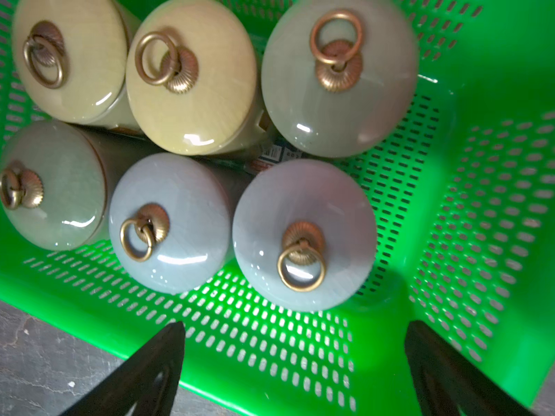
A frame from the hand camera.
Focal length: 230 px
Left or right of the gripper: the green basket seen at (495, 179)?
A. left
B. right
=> B
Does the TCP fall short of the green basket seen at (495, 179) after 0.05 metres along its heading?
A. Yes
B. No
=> A
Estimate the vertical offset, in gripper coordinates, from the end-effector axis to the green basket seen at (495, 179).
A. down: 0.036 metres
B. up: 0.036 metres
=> B
